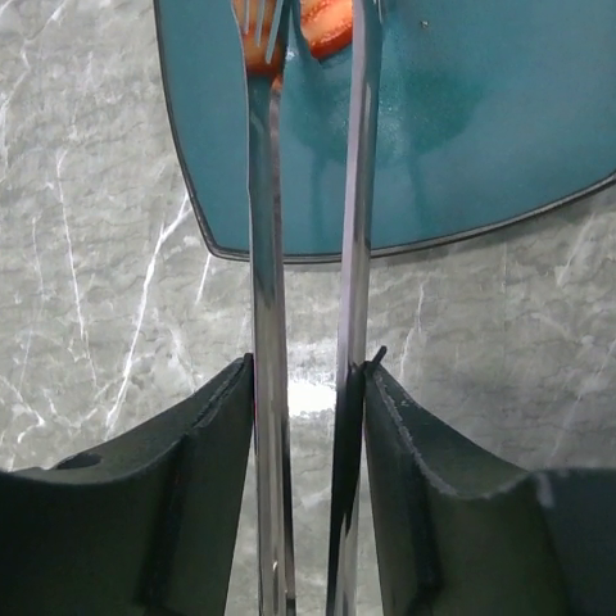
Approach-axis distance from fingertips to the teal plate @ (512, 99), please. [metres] 0.100 meters
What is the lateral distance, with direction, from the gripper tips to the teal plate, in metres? 0.073 meters to the right
